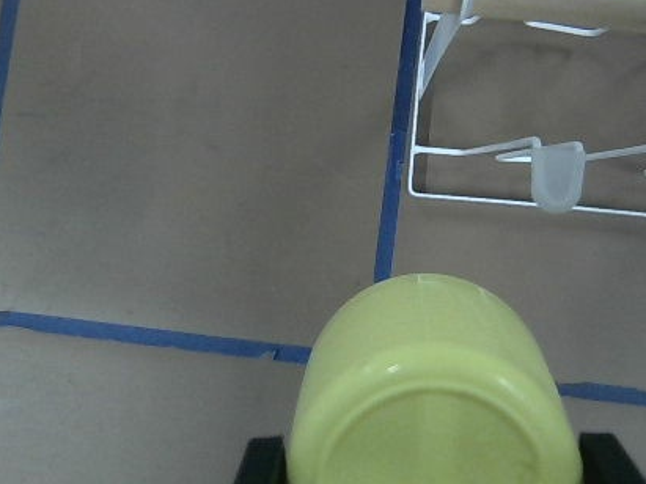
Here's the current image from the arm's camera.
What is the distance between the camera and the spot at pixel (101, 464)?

Approx. 17in

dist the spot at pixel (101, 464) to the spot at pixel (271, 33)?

Approx. 11in

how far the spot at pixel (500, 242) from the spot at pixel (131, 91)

Approx. 9in

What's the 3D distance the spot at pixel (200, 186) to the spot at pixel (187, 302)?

Approx. 3in

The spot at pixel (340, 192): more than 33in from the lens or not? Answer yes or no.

No

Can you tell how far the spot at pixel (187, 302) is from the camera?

Approx. 17in

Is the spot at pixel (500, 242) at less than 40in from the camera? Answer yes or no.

Yes

